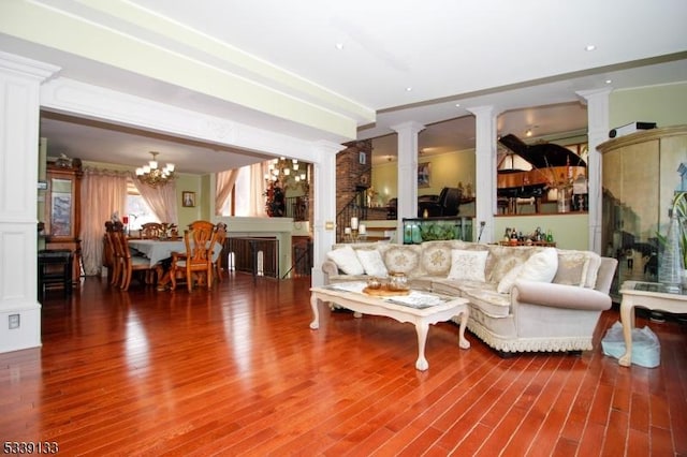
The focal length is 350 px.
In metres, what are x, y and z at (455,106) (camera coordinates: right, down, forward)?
(1.97, -2.14, 6.11)

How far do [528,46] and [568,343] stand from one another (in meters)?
3.19

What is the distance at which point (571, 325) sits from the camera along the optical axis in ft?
9.76

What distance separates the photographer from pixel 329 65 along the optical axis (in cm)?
433

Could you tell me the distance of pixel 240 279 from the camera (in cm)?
736

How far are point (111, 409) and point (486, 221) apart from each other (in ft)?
19.1

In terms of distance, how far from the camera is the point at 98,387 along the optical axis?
2320 millimetres

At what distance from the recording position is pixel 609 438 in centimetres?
180

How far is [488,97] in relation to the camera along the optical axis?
18.4 ft

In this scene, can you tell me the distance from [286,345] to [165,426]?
1.38m

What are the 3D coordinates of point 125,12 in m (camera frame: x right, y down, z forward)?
(-1.93, -1.91, 3.07)

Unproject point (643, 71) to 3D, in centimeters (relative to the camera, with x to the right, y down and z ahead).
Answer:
(398, -209, 462)

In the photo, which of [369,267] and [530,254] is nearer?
[530,254]

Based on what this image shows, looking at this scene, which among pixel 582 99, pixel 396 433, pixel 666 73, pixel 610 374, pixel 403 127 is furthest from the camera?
pixel 403 127

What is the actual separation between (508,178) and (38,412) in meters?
8.03

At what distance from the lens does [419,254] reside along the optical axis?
501cm

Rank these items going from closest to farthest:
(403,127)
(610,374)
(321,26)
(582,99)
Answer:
(610,374) → (321,26) → (582,99) → (403,127)

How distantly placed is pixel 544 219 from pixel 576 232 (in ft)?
1.61

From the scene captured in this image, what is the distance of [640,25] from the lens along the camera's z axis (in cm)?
352

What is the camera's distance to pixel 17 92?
3.08 m

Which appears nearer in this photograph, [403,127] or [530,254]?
[530,254]

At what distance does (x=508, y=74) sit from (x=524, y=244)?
2.57 metres

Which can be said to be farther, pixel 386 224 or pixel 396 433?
pixel 386 224
